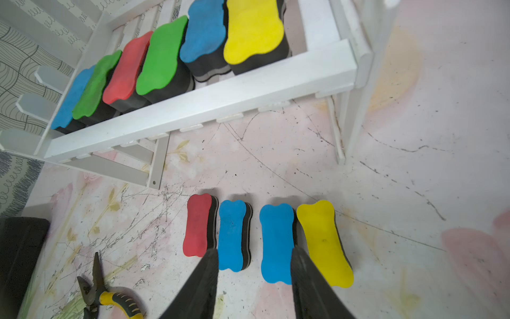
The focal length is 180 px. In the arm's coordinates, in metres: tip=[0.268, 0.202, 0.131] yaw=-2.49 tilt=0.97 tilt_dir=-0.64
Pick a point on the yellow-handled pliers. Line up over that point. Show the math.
Yellow-handled pliers: pixel (96, 296)
Spot straight below the gripper: (293, 253)
Gap right in the picture ≈ -0.283 m
Gap up in the picture ≈ -0.057 m
Picture right, in the arm's axes = (cos(yaw), sin(yaw)) = (cos(-2.49), sin(-2.49)) = (-0.795, -0.606)
Picture up, in the arm's axes = (-sin(yaw), cos(yaw)) = (0.606, -0.795)
Move = gap right · picture right + gap up · picture up = -0.283 · (-0.795, -0.606) + (-0.057) · (0.606, -0.795) = (0.190, 0.217) m
New position = tip + move = (0.268, 0.202) + (0.190, 0.217) = (0.458, 0.419) m
Distance to move = √(0.190² + 0.217²) = 0.288 m
Lined up already (within 0.02 m)? 0.288 ≥ 0.02, so no
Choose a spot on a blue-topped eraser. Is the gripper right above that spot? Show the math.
Blue-topped eraser: pixel (234, 256)
Spot straight below the gripper: (293, 253)
Gap right in the picture ≈ -0.062 m
Gap up in the picture ≈ -0.003 m
Picture right, in the arm's axes = (cos(yaw), sin(yaw)) = (cos(-2.49), sin(-2.49)) = (-0.795, -0.606)
Picture up, in the arm's axes = (-sin(yaw), cos(yaw)) = (0.606, -0.795)
Move = gap right · picture right + gap up · picture up = -0.062 · (-0.795, -0.606) + (-0.003) · (0.606, -0.795) = (0.047, 0.040) m
New position = tip + move = (0.268, 0.202) + (0.047, 0.040) = (0.315, 0.242) m
Distance to move = √(0.047² + 0.040²) = 0.062 m
Lined up (within 0.02 m)? 0.062 ≥ 0.02, so no
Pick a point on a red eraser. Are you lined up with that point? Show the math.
Red eraser: pixel (202, 204)
Spot straight below the gripper: (293, 253)
Gap right in the picture ≈ -0.112 m
Gap up in the picture ≈ 0.053 m
Picture right, in the arm's axes = (cos(yaw), sin(yaw)) = (cos(-2.49), sin(-2.49)) = (-0.795, -0.606)
Picture up, in the arm's axes = (-sin(yaw), cos(yaw)) = (0.606, -0.795)
Move = gap right · picture right + gap up · picture up = -0.112 · (-0.795, -0.606) + 0.053 · (0.606, -0.795) = (0.121, 0.026) m
New position = tip + move = (0.268, 0.202) + (0.121, 0.026) = (0.389, 0.228) m
Distance to move = √(0.121² + 0.026²) = 0.124 m
Lined up (within 0.02 m)? 0.124 ≥ 0.02, so no
